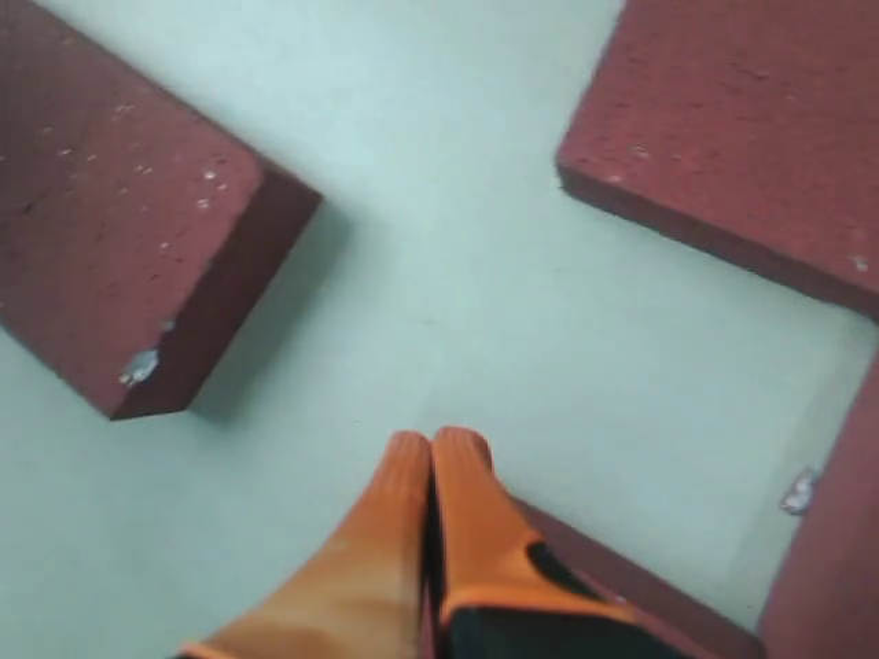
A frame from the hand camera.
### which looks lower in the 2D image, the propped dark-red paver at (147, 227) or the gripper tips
the gripper tips

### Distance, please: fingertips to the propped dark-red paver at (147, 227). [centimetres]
19.4 cm

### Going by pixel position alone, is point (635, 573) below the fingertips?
yes

